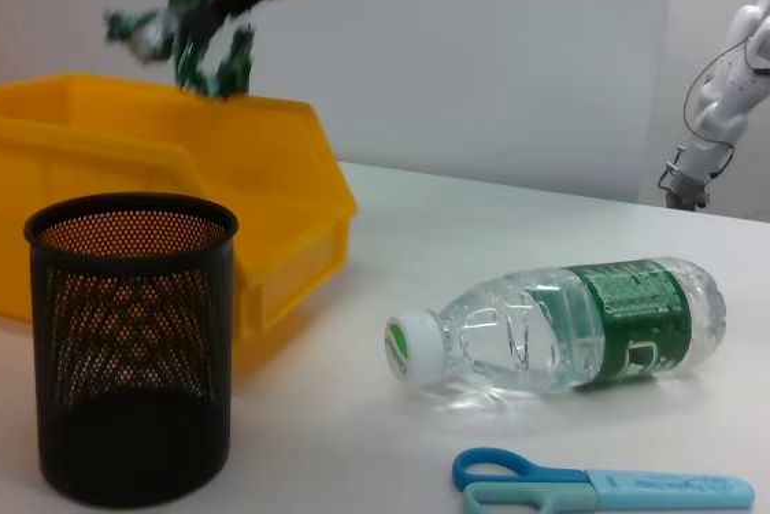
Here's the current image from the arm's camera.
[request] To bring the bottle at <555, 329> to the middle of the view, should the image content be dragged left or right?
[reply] left
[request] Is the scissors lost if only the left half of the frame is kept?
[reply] yes
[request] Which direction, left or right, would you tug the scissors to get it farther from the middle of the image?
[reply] right
